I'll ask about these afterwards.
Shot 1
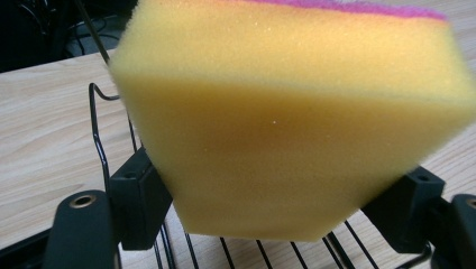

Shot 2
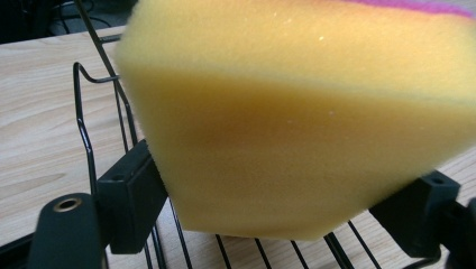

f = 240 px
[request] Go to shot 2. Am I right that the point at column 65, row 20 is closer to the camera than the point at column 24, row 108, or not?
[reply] No.
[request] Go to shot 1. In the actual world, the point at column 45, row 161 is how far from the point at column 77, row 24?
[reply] Around 174.1 cm.
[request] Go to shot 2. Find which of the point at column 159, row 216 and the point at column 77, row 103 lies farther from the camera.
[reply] The point at column 159, row 216.
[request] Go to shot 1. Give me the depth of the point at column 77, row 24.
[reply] Around 153.5 cm.
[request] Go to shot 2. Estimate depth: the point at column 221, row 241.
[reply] Around 15.7 cm.
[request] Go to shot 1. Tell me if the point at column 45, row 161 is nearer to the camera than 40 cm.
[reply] Yes.
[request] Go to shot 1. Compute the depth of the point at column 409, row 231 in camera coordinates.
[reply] Around 7.1 cm.
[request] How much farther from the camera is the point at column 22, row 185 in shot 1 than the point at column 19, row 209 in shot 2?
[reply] 3.1 cm.
